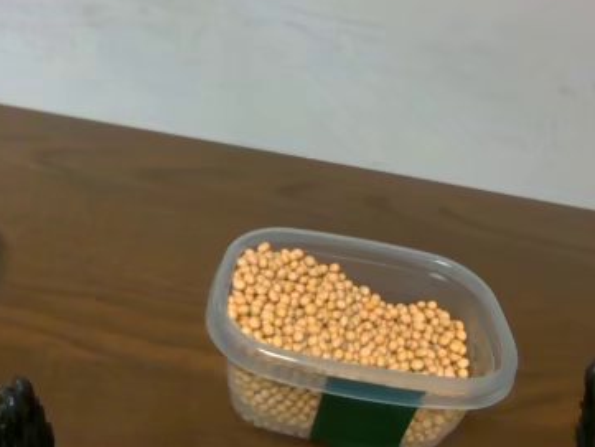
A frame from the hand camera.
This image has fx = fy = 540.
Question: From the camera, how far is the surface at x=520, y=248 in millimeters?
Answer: 523

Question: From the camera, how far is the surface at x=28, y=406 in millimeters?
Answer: 88

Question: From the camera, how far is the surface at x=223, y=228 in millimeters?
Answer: 458

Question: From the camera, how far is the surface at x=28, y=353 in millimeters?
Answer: 304

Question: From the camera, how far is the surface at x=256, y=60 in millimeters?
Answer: 569

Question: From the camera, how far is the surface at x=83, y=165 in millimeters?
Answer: 510

